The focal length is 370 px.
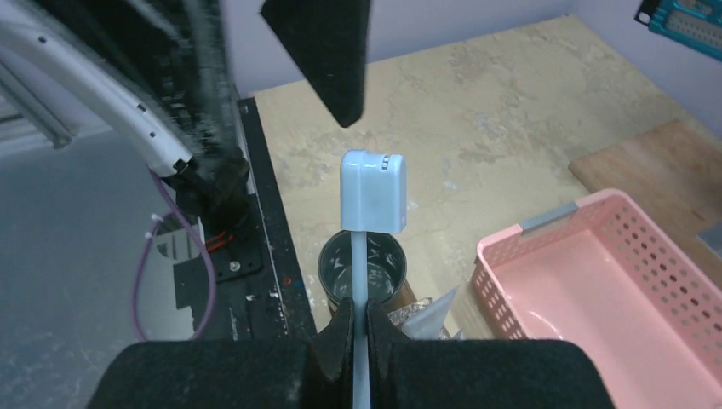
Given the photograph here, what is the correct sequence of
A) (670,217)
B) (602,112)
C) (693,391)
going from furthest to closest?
(602,112) > (670,217) > (693,391)

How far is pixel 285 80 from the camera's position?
2.350 ft

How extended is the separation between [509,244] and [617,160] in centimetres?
27.2

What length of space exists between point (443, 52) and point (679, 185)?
46.2 cm

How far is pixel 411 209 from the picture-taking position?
544 mm

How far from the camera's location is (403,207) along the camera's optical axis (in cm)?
13.1

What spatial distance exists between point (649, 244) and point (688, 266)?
0.04 m

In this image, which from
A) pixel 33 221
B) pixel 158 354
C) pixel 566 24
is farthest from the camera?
pixel 566 24

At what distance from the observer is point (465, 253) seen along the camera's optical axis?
19.82 inches

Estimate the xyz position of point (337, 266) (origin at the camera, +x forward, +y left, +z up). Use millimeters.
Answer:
(427, 34, -66)

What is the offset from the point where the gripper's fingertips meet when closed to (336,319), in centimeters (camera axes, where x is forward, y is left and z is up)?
(-4.1, 0.6, 0.5)

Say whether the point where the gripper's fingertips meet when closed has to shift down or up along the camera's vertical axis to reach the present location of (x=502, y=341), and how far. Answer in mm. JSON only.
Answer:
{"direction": "up", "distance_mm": 24}

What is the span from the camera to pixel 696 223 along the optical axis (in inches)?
19.70

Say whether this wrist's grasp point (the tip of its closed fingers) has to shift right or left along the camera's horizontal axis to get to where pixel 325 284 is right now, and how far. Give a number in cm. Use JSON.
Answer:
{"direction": "left", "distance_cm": 3.9}

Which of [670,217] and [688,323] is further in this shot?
[670,217]

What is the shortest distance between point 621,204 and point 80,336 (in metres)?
0.69

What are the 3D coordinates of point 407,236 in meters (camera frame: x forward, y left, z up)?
(0.521, -0.056, -0.038)

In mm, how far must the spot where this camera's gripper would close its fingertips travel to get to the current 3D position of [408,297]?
314

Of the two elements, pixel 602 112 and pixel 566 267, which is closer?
pixel 566 267

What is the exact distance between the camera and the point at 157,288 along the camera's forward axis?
0.48 metres

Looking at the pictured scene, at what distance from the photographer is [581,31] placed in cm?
76.6

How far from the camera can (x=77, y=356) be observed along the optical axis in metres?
0.44

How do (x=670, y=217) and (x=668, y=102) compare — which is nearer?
(x=670, y=217)

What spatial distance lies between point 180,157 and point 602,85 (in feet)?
2.34

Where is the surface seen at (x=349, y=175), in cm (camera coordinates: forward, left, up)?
(12.5, 0.6, 1.1)

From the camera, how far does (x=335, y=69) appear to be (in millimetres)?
179

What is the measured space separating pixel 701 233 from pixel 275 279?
57.6 centimetres
